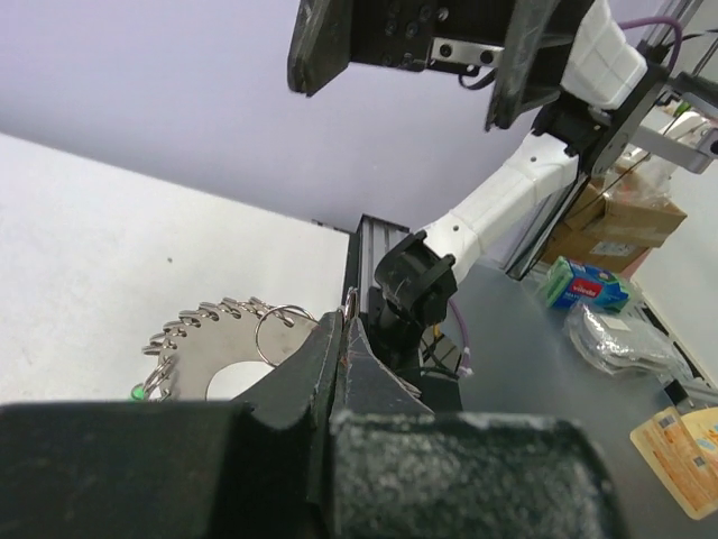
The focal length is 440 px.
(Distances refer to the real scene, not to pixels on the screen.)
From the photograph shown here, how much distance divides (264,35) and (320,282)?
1.211ft

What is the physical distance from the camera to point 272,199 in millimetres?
793

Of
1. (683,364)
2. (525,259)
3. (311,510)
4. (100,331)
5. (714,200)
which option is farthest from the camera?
(714,200)

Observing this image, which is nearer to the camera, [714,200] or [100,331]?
[100,331]

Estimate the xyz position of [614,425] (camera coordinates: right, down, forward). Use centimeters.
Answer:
(34.8, 20.3, 59.1)

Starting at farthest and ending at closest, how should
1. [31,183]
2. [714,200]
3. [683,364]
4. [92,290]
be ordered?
[714,200]
[683,364]
[31,183]
[92,290]

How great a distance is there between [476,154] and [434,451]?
759 mm

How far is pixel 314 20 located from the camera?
0.163 meters

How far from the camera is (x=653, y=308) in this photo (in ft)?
8.662

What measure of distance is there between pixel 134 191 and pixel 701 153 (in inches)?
34.66

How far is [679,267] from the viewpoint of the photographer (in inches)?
99.20

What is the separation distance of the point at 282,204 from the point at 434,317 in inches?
16.06

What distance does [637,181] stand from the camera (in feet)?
3.154

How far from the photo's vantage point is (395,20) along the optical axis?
0.192 m

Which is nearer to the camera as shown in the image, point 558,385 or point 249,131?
point 558,385

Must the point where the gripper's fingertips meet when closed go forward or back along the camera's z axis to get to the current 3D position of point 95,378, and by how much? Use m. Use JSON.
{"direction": "forward", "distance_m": 0.270}

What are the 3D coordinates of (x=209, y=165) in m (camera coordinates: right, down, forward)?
(-0.254, -0.188, 0.759)

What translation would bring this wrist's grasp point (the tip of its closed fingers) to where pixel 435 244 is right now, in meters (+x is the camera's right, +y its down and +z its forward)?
(0.092, -0.050, 0.334)

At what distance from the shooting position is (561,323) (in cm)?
74.8

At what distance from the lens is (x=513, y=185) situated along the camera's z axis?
0.463 m

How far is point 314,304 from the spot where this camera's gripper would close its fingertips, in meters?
0.455

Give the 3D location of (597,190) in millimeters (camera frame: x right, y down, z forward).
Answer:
(467, -163, 849)

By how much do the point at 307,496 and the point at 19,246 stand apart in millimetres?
606

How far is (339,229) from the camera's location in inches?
32.10

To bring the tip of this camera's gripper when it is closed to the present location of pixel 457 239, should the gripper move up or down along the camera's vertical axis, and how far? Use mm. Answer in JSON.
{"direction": "up", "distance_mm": 55}

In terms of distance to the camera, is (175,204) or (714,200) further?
(714,200)

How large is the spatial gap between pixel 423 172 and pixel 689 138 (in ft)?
1.385
